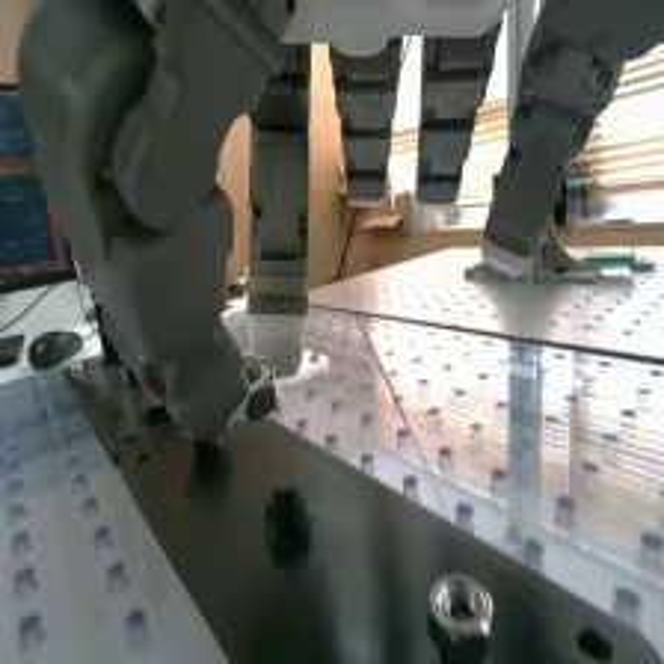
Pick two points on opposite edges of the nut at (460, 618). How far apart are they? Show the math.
True span ≈ 1.2 cm
Edge pixels: (428, 618), (490, 618)
Span in the image = 490 - 428 = 62 px
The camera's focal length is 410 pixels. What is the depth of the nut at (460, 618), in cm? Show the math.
Depth = focal length * true span / span in the image = 410 * 1.2 / 62 = 7.9 cm
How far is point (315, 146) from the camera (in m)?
3.24
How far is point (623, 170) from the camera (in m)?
2.08
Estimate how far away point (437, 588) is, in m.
0.09
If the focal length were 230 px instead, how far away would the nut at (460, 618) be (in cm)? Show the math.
Depth = focal length * true span / span in the image = 230 * 1.2 / 62 = 4.5 cm
